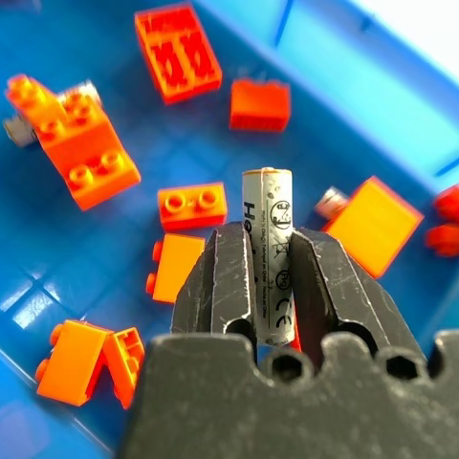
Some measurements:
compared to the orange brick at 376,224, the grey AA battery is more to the left in this shot.
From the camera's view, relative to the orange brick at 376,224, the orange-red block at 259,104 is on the left.
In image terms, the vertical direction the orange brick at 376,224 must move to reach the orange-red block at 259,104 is up.
